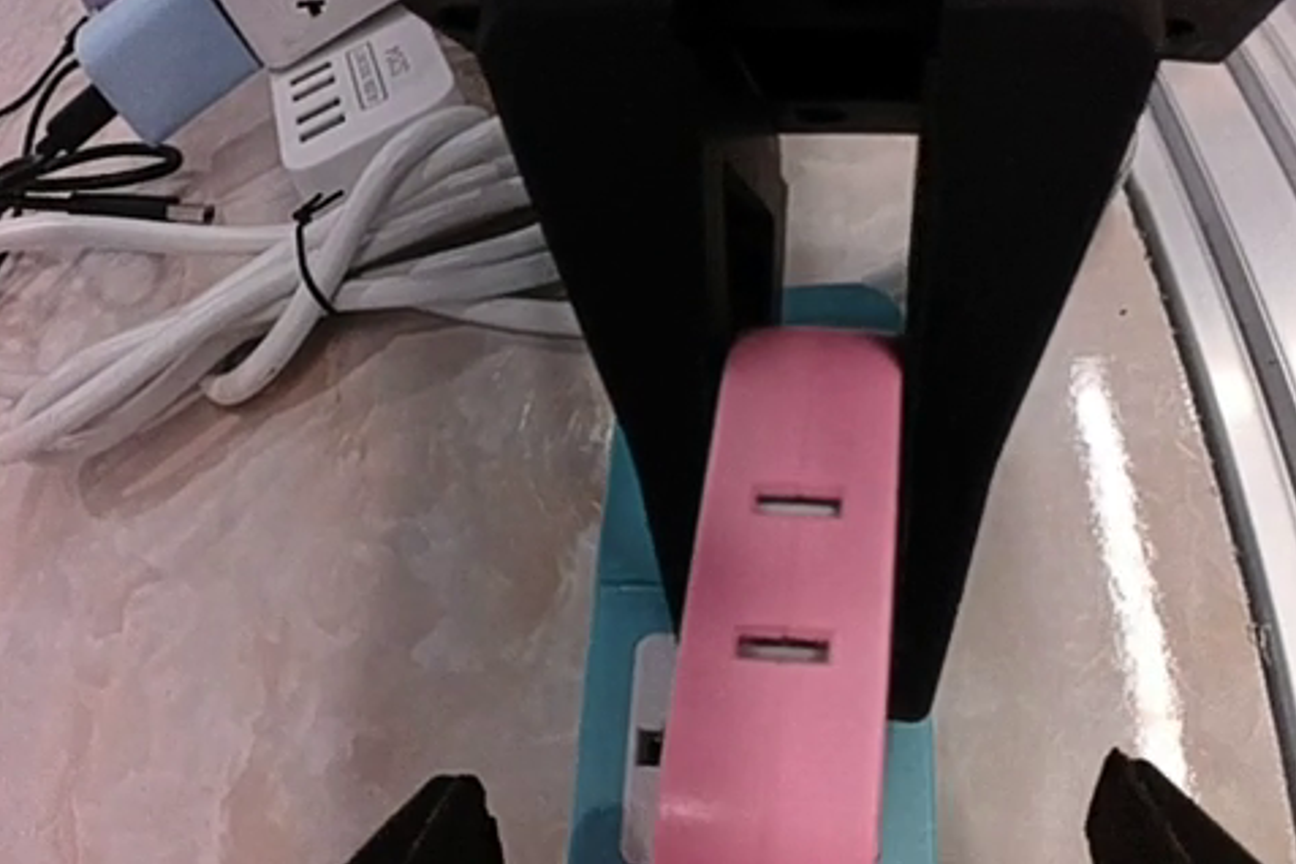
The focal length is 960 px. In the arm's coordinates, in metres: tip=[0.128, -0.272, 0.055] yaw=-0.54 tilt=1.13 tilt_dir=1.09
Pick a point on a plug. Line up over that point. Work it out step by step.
Plug: at (770, 724)
Where the gripper would land: (789, 819)
Offset right in the image ~ 0.003 m
Offset up in the image ~ 0.001 m
Image right, in the arm's axes = (cos(yaw), sin(yaw)) = (cos(-0.54), sin(-0.54)) = (0.858, -0.514)
Image up, in the arm's axes = (-sin(yaw), cos(yaw)) = (0.514, 0.858)
Move = offset right * image right + offset up * image up = 0.003 * (0.858, -0.514) + 0.001 * (0.514, 0.858) = (0.003, -0.001) m
Target = tip + move = (0.128, -0.272) + (0.003, -0.001) = (0.131, -0.273) m
Length of the move = sqrt(0.003**2 + (-0.001)**2) = 0.003 m
Lined up already (within 0.02 m)? 0.003 < 0.02, so yes
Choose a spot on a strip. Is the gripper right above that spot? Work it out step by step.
Strip: at (615, 778)
Where the gripper would land: (789, 819)
Offset right in the image ~ -0.025 m
Offset up in the image ~ 0.009 m
Image right, in the arm's axes = (cos(yaw), sin(yaw)) = (cos(-0.54), sin(-0.54)) = (0.858, -0.514)
Image up, in the arm's axes = (-sin(yaw), cos(yaw)) = (0.514, 0.858)
Move = offset right * image right + offset up * image up = -0.025 * (0.858, -0.514) + 0.009 * (0.514, 0.858) = (-0.017, 0.021) m
Target = tip + move = (0.128, -0.272) + (-0.017, 0.021) = (0.111, -0.251) m
Length of the move = sqrt((-0.017)**2 + 0.021**2) = 0.027 m
Lined up (within 0.02 m)? 0.027 >= 0.02, so no
